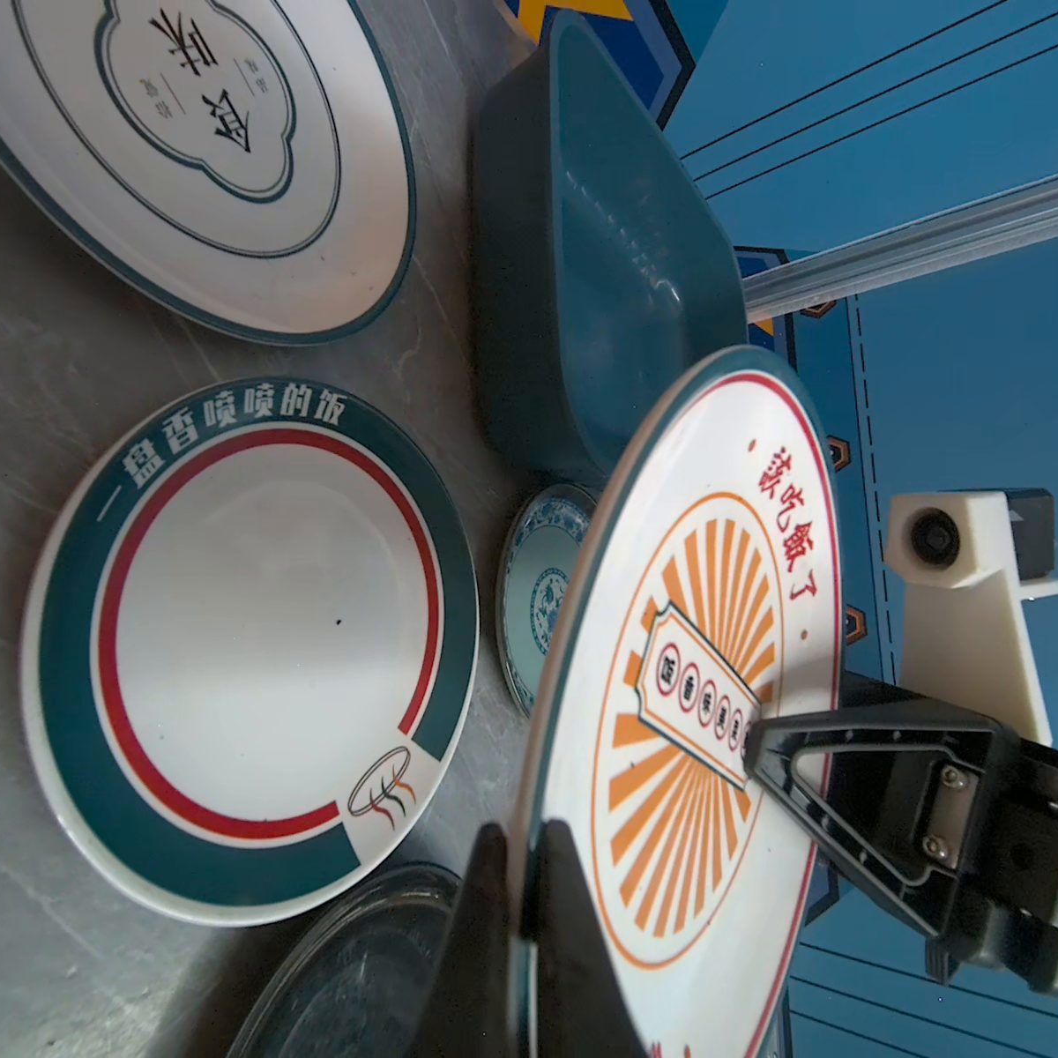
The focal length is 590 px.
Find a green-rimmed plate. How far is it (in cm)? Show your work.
Pixel: (253, 629)
Endpoints: (22, 651), (474, 651)
Size in the image = 474 - 22 = 452 px
Actual size ≈ 17.8 cm
Distance from the camera = focal length × actual size / size in the image = 590 × 17.8 / 452 = 23.2 cm
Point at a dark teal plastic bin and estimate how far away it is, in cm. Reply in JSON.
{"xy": [606, 270], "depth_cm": 48.8}
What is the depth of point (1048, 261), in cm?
64.6
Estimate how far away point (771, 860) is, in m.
0.200
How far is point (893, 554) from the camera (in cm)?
23.1
